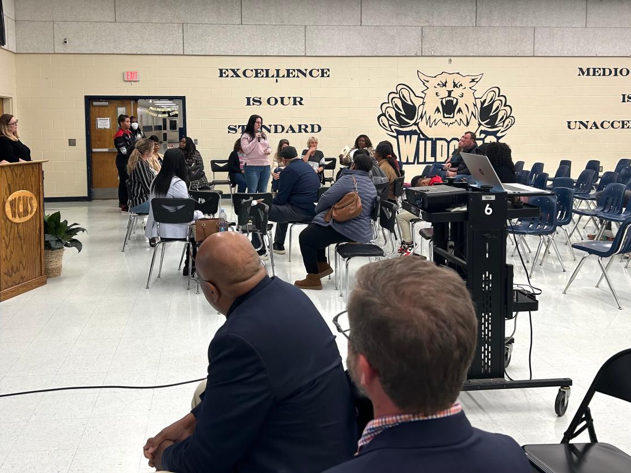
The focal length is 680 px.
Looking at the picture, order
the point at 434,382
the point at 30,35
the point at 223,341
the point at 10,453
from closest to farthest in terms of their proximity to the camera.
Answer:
the point at 434,382
the point at 223,341
the point at 10,453
the point at 30,35

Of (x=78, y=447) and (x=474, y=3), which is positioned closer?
(x=78, y=447)

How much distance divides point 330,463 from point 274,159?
945 cm

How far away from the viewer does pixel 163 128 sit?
12.2 m

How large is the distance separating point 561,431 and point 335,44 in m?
10.2

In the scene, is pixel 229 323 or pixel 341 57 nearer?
pixel 229 323

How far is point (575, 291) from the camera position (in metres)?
5.68

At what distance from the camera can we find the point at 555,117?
1302 centimetres

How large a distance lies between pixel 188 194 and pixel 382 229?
2.75m

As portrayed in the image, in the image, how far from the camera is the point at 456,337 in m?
1.06

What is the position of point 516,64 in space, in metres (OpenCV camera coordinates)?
(3.77, -3.21, 12.76)

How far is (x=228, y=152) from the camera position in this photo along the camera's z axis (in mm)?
12292

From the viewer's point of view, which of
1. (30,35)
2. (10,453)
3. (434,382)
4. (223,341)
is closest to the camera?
(434,382)

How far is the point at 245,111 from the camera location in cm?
1217

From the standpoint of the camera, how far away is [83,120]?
38.9ft

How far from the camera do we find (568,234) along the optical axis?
817 cm

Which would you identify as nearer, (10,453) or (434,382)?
(434,382)

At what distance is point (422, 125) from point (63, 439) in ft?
35.3

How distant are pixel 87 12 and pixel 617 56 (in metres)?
9.76

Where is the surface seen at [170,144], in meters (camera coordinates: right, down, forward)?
(-2.63, -1.67, 12.30)

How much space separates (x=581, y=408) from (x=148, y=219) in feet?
15.4

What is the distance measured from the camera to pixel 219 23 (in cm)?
1191

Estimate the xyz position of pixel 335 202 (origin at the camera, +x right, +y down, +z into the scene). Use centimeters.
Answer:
(17, -28, 560)
